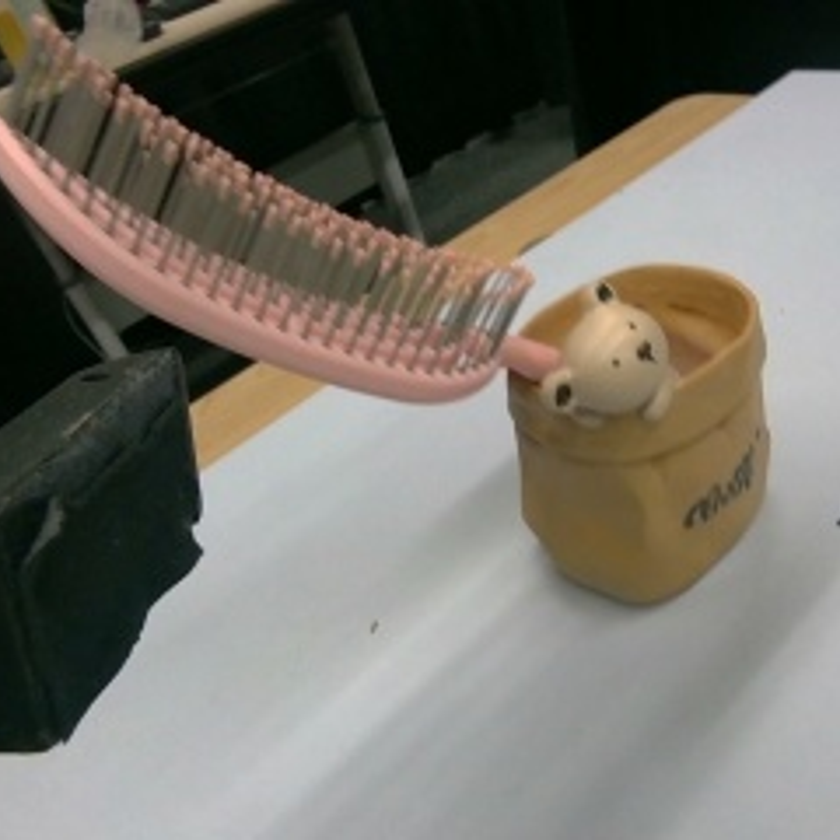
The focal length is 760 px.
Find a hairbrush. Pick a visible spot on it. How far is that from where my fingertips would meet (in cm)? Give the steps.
Where the fingertips would meet: at (536, 434), depth ≈ 11.2 cm
Hairbrush: at (281, 278), depth ≈ 15.1 cm
Ahead = object depth - fingertip depth = 15.1 - 11.2 = 3.9 cm
Right of the fingertips ≈ -4.7 cm
Down from the fingertips ≈ -3.0 cm
Straight-line distance = sqrt(ahead^2 + right^2 + down^2) = sqrt(3.9^2 + (-4.7)^2 + (-3.0)^2) = 6.8 cm
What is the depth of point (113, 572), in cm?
8.0
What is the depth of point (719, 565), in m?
0.246
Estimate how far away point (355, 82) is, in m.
1.679
